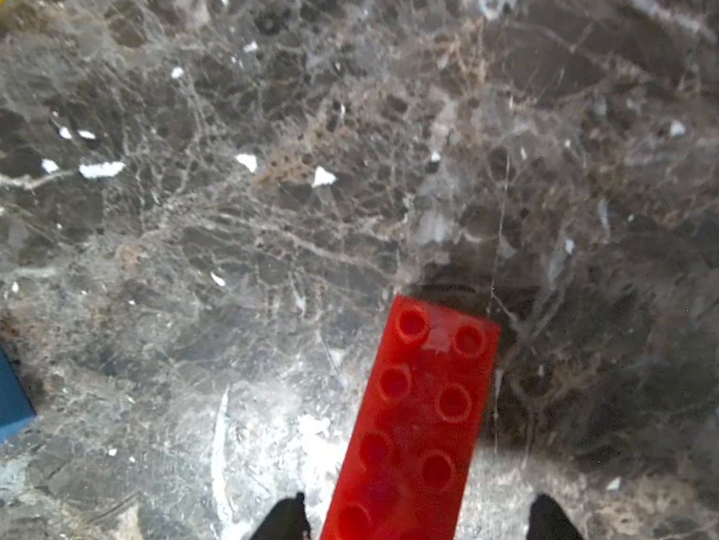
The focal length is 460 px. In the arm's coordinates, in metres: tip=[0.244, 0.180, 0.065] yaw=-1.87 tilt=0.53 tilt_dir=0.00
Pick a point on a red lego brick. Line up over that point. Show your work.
Red lego brick: at (389, 526)
Going straight down, the gripper lands at: (416, 503)
Offset right in the image ~ -0.005 m
Offset up in the image ~ -0.004 m
Image right, in the arm's axes = (cos(yaw), sin(yaw)) = (cos(-1.87), sin(-1.87)) = (-0.295, -0.956)
Image up, in the arm's axes = (-sin(yaw), cos(yaw)) = (0.956, -0.295)
Move = offset right * image right + offset up * image up = -0.005 * (-0.295, -0.956) + (-0.004) * (0.956, -0.295) = (-0.002, 0.006) m
Goal = tip + move = (0.244, 0.180) + (-0.002, 0.006) = (0.242, 0.186) m
Distance to move = sqrt((-0.002)**2 + 0.006**2) = 0.006 m
Lined up to begin with (within 0.02 m)? 0.006 < 0.02, so yes
